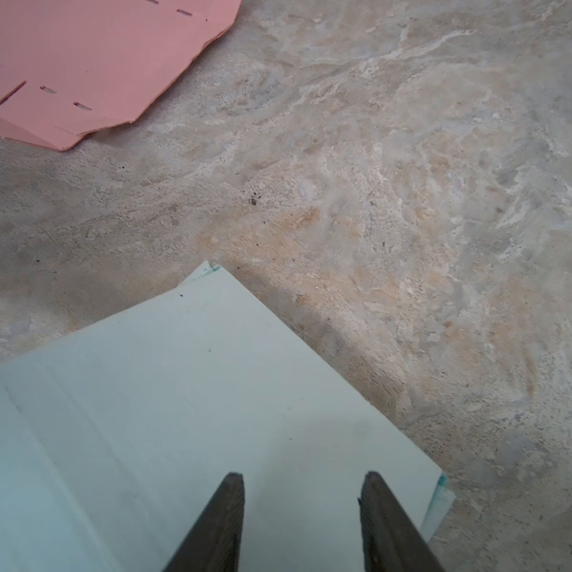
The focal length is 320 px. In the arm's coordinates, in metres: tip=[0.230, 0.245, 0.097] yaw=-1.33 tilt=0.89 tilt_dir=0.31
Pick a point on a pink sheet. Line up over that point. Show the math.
Pink sheet: pixel (88, 58)
Going straight down, the gripper lands at: (297, 487)
Gap right in the picture ~ -0.205 m
Gap up in the picture ~ 0.343 m
Picture right, in the arm's axes = (cos(yaw), sin(yaw)) = (cos(-1.33), sin(-1.33)) = (0.238, -0.971)
Picture up, in the arm's axes = (-sin(yaw), cos(yaw)) = (0.971, 0.238)
Move = gap right * picture right + gap up * picture up = -0.205 * (0.238, -0.971) + 0.343 * (0.971, 0.238) = (0.284, 0.281) m
New position = tip + move = (0.230, 0.245) + (0.284, 0.281) = (0.514, 0.526) m
Distance to move = sqrt(0.284**2 + 0.281**2) = 0.400 m
Already lined up (within 0.02 m)? 0.400 >= 0.02, so no
